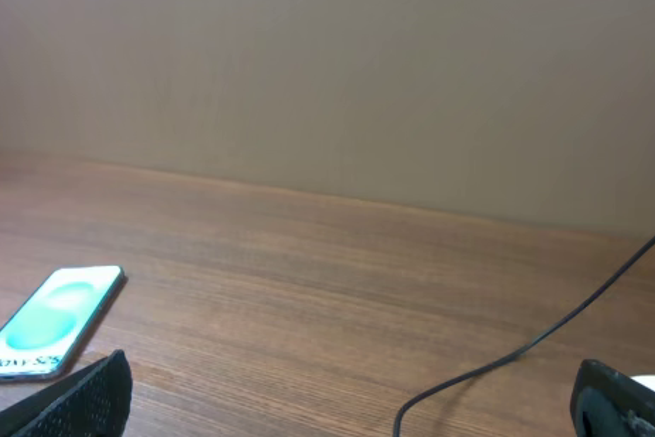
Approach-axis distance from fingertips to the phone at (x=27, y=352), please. That'd be 19.9 centimeters.
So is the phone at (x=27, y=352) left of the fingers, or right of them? Left, I think.
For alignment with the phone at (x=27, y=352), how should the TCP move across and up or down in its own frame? Shift 25.1 centimeters left and 17.2 centimeters down.
